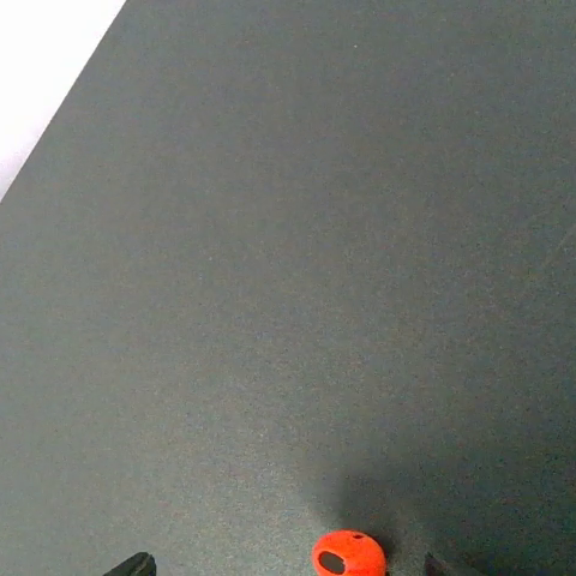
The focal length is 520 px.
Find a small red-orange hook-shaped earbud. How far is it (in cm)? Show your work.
Position in the image: (341, 551)
Edge pixels: (312, 553), (383, 553)
Apparent size = 383 - 312 = 71 px
Actual size: about 1.6 cm
Depth = focal length * actual size / apparent size = 520 * 1.6 / 71 = 11.7 cm
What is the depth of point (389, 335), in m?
0.133
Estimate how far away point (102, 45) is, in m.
0.278
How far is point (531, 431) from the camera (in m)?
0.108
